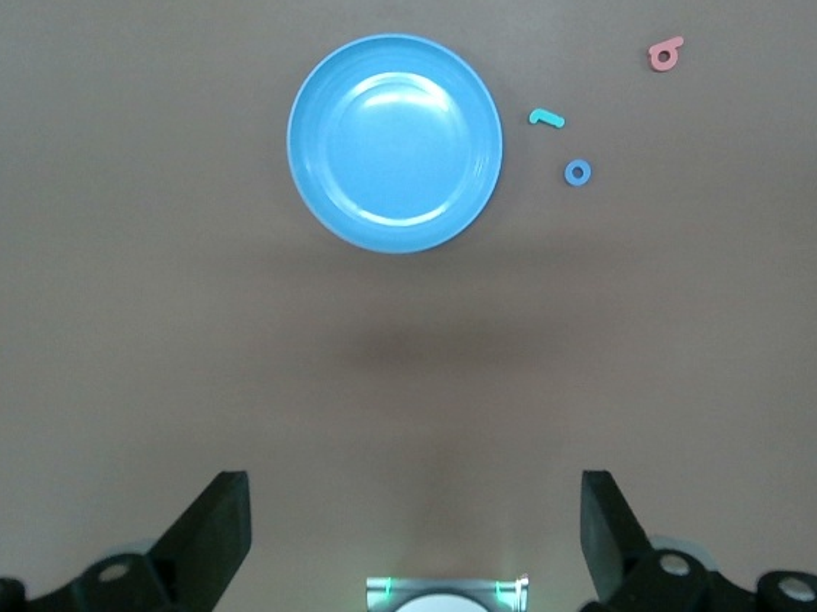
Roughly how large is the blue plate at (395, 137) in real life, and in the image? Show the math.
Real size ≈ 19.6 cm
Edge pixels: (394, 35), (394, 253)
Size in the image = 253 − 35 = 218 px
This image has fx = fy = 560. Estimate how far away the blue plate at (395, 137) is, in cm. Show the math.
Distance from the camera = focal length × real size / size in the image = 560 × 19.6 / 218 = 50.3 cm
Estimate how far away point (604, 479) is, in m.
0.141
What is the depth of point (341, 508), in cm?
63.2
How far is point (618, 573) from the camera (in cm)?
11.5
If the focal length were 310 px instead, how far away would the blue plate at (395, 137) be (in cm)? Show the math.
Distance from the camera = focal length × real size / size in the image = 310 × 19.6 / 218 = 27.9 cm
